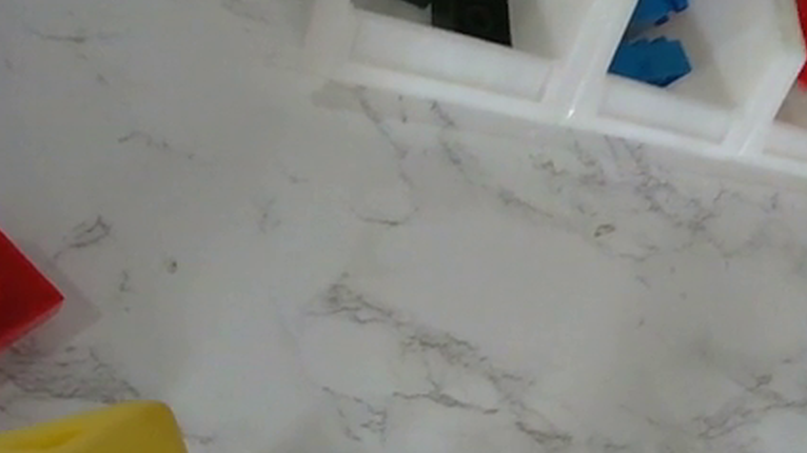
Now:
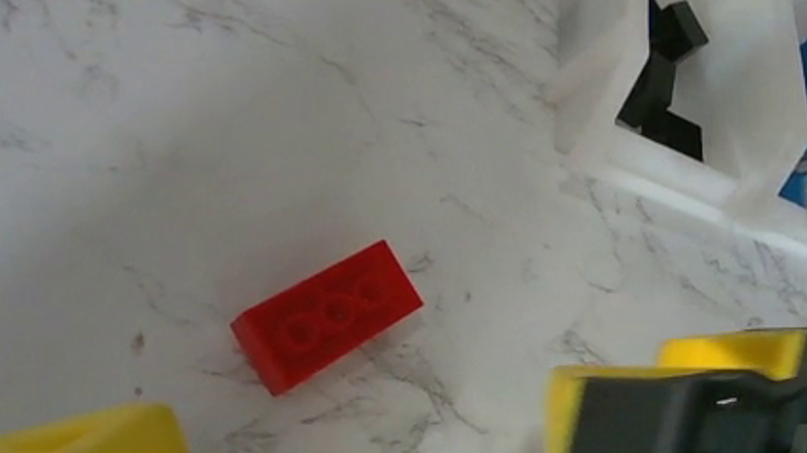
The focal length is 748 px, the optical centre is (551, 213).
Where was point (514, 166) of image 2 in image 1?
[241, 79]
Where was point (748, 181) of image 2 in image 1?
[568, 61]
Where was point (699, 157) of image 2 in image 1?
[503, 38]
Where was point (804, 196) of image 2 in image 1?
[659, 69]
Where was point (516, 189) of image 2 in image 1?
[245, 110]
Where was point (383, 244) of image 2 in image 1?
out of view
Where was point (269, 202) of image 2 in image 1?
out of view
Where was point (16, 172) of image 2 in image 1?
out of view
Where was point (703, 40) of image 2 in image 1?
out of view
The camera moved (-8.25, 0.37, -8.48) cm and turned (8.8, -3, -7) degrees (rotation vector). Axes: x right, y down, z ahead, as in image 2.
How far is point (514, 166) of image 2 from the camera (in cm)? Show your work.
Same point in image 1: (241, 79)
Lens distortion: small
With the camera's turn undone = (241, 79) rotated by (-8.8, 3, 7) degrees = (302, 164)
Parallax in x = 302 - 514 = -212 px
Pixels from centre = 302 - 551 = -249 px
Depth = (focal length * move right - pixels from centre * move ahead) / parallax = (748 * (-8.25) - (-249) * (-8.48)) / (-212) = (-6171 - 2111.52) / (-212) = -8282.52 / (-212) = 39.1 cm
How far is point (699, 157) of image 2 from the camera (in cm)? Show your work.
Same point in image 1: (503, 38)
Lens distortion: small
With the camera's turn undone = (503, 38) rotated by (-8.8, 3, 7) degrees = (557, 154)
Parallax in x = 557 - 699 = -142 px
Pixels from centre = 557 - 551 = 6 px
Depth = (focal length * move right - pixels from centre * move ahead) / parallax = (748 * (-8.25) - 6 * (-8.48)) / (-142) = (-6171 - (-50.88)) / (-142) = -6120.12 / (-142) = 43.1 cm
